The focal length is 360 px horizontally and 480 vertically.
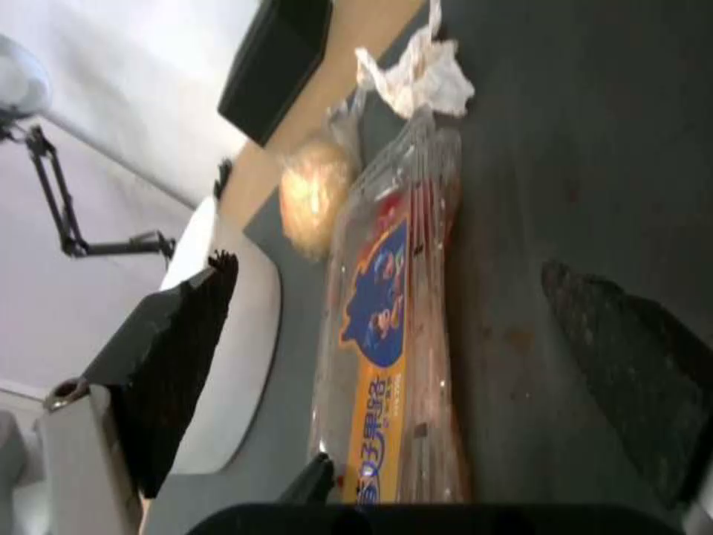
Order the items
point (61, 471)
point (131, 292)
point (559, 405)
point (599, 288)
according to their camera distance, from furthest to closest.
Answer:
point (131, 292) > point (559, 405) > point (599, 288) > point (61, 471)

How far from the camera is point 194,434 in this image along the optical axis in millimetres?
303

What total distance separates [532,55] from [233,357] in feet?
0.915

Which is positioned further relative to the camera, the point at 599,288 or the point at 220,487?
the point at 220,487

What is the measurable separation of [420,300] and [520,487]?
71mm

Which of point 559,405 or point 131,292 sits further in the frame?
point 131,292

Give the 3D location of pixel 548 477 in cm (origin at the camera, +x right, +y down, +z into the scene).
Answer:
(7.3, 6.0, 13.7)

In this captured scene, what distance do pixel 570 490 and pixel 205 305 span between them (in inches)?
5.26

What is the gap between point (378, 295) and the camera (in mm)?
198

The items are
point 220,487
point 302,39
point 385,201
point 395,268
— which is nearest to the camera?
point 395,268

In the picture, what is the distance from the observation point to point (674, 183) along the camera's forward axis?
0.134 metres

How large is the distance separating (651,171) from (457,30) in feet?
0.574

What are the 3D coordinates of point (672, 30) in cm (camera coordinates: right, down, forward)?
(13.2, -7.5, 15.1)

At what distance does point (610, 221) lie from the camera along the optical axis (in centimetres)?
14.7

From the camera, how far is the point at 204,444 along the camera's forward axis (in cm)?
31.3

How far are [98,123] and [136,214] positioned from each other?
0.197 metres

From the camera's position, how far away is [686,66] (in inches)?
5.61

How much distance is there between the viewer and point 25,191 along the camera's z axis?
86.8 cm

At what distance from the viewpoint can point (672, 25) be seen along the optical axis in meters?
0.152

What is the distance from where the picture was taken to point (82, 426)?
0.203ft

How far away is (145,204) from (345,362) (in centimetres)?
97.5

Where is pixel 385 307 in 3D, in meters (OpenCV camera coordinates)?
(0.015, 0.016, 0.189)
